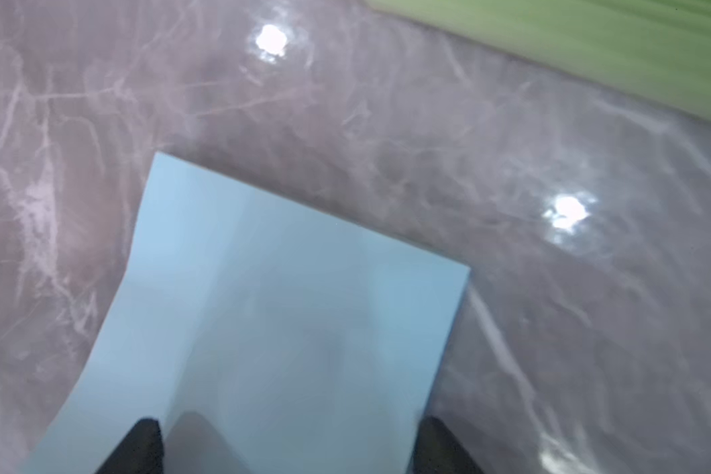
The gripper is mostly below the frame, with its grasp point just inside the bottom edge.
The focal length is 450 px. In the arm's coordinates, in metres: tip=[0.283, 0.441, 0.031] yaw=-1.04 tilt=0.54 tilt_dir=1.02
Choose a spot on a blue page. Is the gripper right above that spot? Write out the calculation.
Blue page: at (271, 293)
Spot straight below the gripper: (309, 410)
Offset right in the picture ≈ -0.008 m
Offset up in the picture ≈ 0.027 m
Picture right, in the arm's axes = (cos(yaw), sin(yaw)) = (cos(-1.04), sin(-1.04)) = (0.506, -0.862)
Picture up, in the arm's axes = (-sin(yaw), cos(yaw)) = (0.862, 0.506)
Move = offset right * picture right + offset up * picture up = -0.008 * (0.506, -0.862) + 0.027 * (0.862, 0.506) = (0.019, 0.021) m
Target = tip + move = (0.283, 0.441) + (0.019, 0.021) = (0.302, 0.462) m
Length of the move = sqrt(0.019^2 + 0.021^2) = 0.028 m
Lined up (within 0.02 m)? 0.028 >= 0.02, so no
